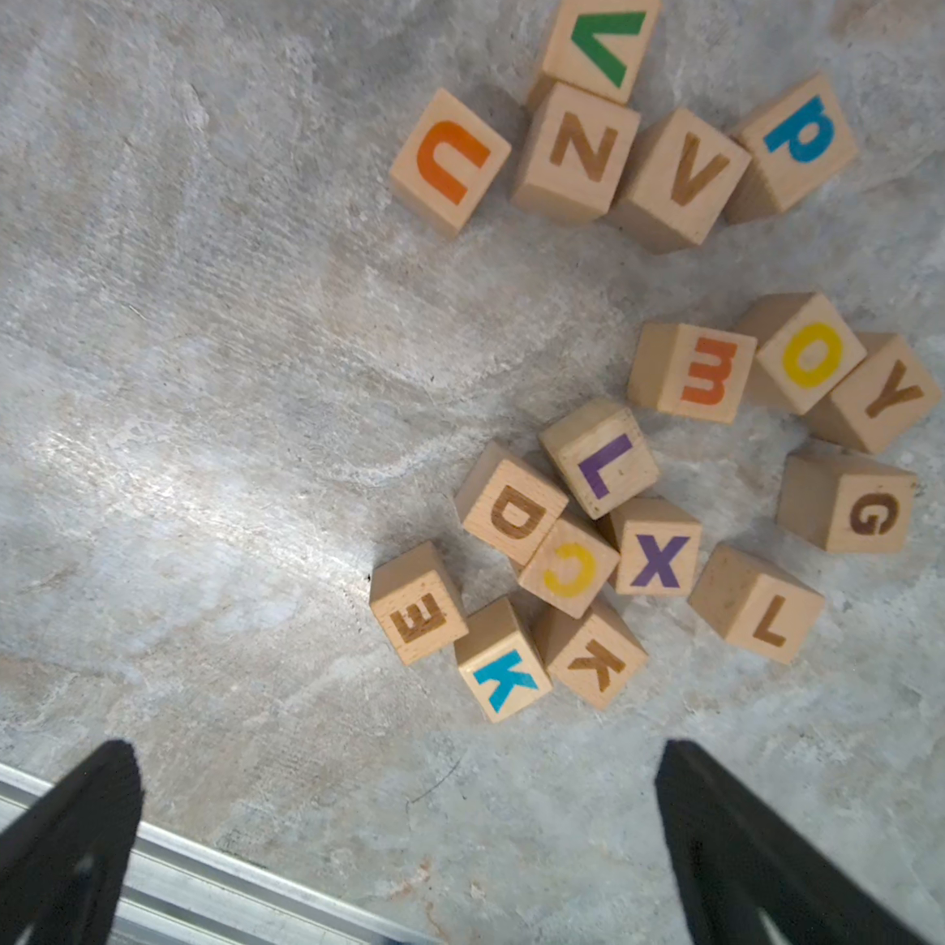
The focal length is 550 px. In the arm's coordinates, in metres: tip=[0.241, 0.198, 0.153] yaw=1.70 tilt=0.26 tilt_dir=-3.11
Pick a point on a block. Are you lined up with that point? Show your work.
Block: pixel (450, 159)
Spot straight below the gripper: (404, 512)
Offset right in the picture ≈ 0.015 m
Offset up in the picture ≈ 0.122 m
Picture right, in the arm's axes = (cos(yaw), sin(yaw)) = (cos(1.70), sin(1.70)) = (-0.129, 0.992)
Picture up, in the arm's axes = (-sin(yaw), cos(yaw)) = (-0.992, -0.129)
Move = offset right × picture right + offset up × picture up = 0.015 × (-0.129, 0.992) + 0.122 × (-0.992, -0.129) = (-0.123, -0.001) m
Target = tip + move = (0.241, 0.198) + (-0.123, -0.001) = (0.118, 0.197) m
Distance to move = √((-0.123)² + (-0.001)²) = 0.123 m
Lined up (within 0.02 m)? 0.123 ≥ 0.02, so no
